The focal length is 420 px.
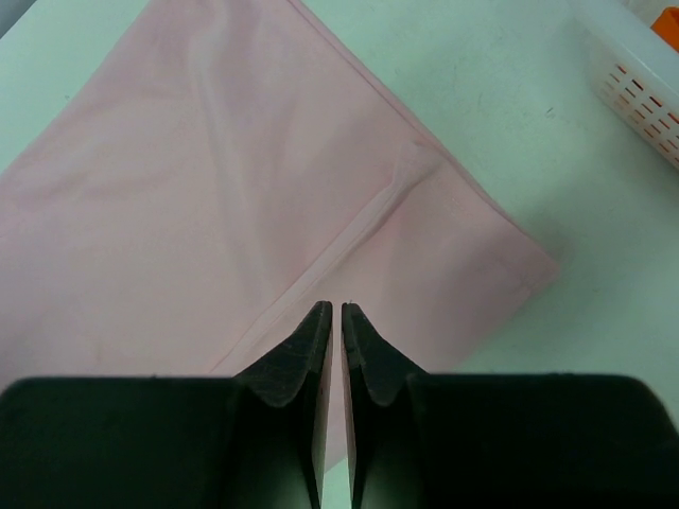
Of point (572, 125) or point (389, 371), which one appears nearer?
point (389, 371)

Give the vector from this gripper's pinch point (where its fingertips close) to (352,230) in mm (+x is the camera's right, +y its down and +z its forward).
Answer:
(13, -33, 124)

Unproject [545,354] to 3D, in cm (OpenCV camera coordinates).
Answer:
(12.2, 5.9, 24.2)

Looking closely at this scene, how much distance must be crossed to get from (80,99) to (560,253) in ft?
1.22

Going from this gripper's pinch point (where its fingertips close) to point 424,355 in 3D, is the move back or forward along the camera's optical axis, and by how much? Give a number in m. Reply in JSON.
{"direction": "forward", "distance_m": 0.109}

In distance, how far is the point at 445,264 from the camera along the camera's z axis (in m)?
0.26

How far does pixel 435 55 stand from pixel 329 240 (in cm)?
13.7

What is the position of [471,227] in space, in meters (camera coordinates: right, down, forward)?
(0.082, -0.016, 0.256)

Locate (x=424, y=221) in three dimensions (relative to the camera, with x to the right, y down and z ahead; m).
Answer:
(0.055, -0.020, 0.263)

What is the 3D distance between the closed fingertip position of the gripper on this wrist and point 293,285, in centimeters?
13.5

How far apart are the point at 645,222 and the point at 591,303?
0.06 m

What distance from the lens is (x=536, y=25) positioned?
0.827 feet

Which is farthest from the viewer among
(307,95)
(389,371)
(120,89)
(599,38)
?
(120,89)

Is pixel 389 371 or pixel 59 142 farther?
pixel 59 142

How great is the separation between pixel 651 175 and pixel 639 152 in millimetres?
15

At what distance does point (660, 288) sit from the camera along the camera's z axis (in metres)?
0.23

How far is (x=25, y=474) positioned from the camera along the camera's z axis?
2.9cm

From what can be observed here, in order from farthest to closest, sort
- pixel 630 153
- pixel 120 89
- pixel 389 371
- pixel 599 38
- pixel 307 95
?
pixel 120 89
pixel 307 95
pixel 630 153
pixel 599 38
pixel 389 371

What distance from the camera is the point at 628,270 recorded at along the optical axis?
0.23 m

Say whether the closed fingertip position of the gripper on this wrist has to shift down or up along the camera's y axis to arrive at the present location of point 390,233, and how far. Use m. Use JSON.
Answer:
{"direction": "up", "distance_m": 0.031}

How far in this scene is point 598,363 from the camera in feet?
0.77

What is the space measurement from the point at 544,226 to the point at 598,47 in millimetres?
97

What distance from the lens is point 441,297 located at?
0.846 ft

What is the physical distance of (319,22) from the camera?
28.7 centimetres

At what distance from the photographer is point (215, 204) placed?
29.9 centimetres

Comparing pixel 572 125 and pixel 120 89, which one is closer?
pixel 572 125
